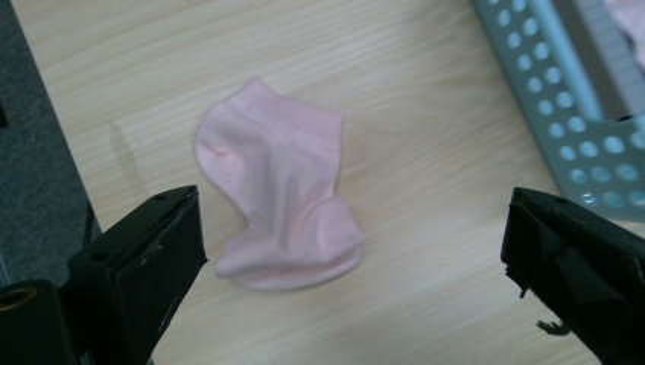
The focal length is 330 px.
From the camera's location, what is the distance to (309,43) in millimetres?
219

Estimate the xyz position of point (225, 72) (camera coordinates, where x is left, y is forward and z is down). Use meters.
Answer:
(0.064, 0.217, -0.073)

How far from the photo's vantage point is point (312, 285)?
0.211 metres

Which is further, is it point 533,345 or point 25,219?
point 25,219

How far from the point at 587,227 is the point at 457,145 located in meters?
0.157

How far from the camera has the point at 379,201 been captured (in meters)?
0.215

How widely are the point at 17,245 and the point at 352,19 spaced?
1010mm

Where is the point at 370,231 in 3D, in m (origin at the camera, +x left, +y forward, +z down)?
(-0.031, 0.214, 0.032)

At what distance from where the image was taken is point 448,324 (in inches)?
8.32

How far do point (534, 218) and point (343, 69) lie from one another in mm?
166

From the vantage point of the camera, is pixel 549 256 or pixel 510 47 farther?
pixel 510 47

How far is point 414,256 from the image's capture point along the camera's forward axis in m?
0.213

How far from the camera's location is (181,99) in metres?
0.215

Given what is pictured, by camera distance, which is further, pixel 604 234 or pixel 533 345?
pixel 533 345

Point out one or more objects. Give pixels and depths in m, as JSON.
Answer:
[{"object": "blue basket", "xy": [568, 114], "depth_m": 0.183}, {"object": "light wooden table", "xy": [425, 75], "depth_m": 0.220}, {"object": "pink sock", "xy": [282, 189], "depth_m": 0.213}]

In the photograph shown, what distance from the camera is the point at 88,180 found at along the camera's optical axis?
210 mm

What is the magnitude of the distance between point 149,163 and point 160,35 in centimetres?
8.5

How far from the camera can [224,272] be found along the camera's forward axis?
0.687 feet
